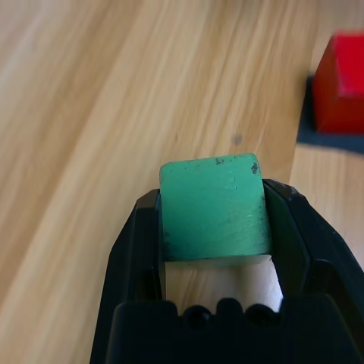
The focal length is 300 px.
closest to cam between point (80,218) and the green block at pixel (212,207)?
The green block at pixel (212,207)
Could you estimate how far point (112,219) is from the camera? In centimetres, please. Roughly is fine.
18 cm
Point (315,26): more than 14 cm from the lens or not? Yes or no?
Yes
